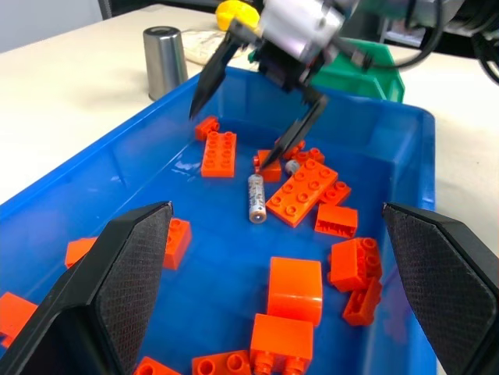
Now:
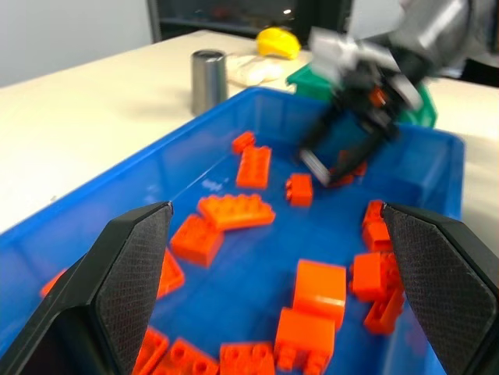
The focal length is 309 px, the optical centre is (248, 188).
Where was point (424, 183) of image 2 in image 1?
[396, 160]
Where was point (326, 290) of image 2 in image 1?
[302, 288]
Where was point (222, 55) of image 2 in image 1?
[178, 32]
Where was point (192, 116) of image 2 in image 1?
[150, 101]
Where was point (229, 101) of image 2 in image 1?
[189, 82]
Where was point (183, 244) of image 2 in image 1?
hidden
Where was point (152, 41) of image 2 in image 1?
[102, 18]
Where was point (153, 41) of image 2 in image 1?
[103, 17]
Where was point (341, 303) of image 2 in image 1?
[319, 300]
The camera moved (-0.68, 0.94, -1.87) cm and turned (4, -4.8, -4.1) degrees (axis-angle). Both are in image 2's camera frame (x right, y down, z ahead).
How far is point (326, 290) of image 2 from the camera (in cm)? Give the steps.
In image 1: (302, 288)
Lens distortion: small
Corrected for the turn = (302, 288) rotated by (-4, 4.8, 4.1) degrees = (322, 319)
Parallax in y = 319 - 290 = 29 px
Pixels from centre = 319 - 188 = 131 px
Depth = (focal length × move down - pixels from centre × move ahead) / parallax = (309 × 0.94 - 131 × (-1.87)) / 29 = (290.46 - (-244.97)) / 29 = 535.43 / 29 = 18.5 cm
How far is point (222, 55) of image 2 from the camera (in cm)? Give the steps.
In image 1: (178, 32)
Lens distortion: small
Corrected for the turn = (178, 32) rotated by (-4, 4.8, 4.1) degrees = (217, 57)
Parallax in x = 217 - 222 = -5 px, too small to triangulate
Estimated depth ≈ 41.1 cm
